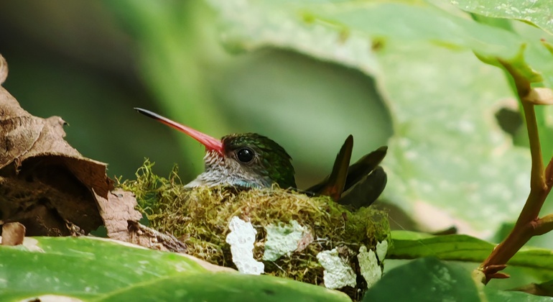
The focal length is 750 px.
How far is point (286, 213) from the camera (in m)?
0.15
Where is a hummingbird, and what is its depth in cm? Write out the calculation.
Position in the image: (279, 166)
Edge pixels: (134, 108), (384, 185)
Span in the image = sqrt((384 - 134)^2 + (185 - 108)^2) = 262 px
Real span: about 6.5 cm
Depth = focal length * real span / span in the image = 750 * 6.5 / 262 = 18.6 cm
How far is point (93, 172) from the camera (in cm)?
14.2
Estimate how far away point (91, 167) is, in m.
0.14
